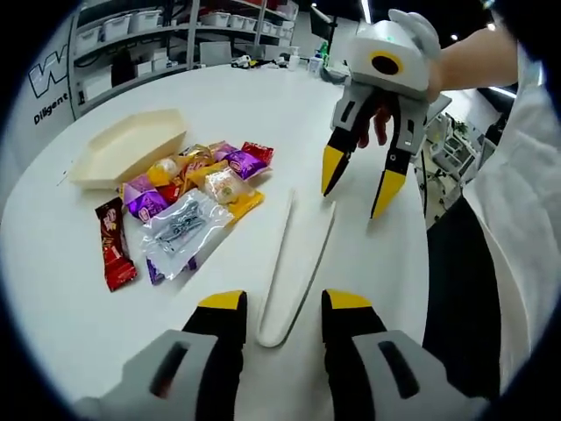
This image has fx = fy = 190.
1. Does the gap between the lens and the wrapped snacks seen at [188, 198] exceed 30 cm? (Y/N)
N.
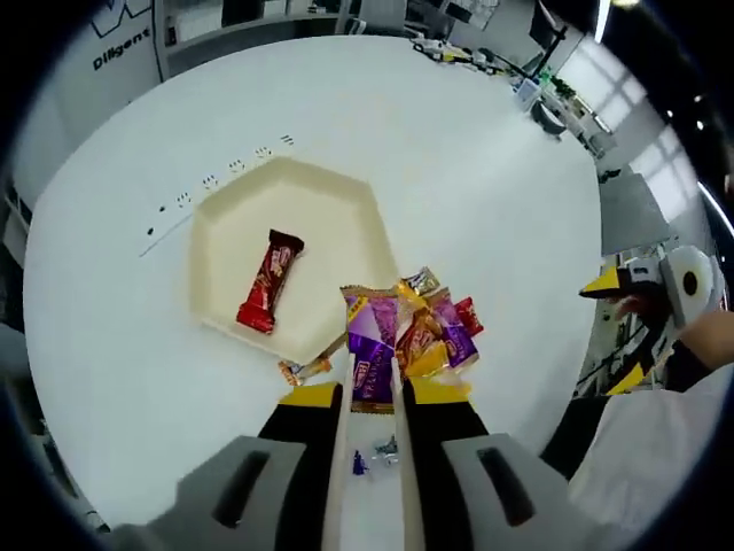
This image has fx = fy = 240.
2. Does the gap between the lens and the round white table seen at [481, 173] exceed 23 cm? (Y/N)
Y.
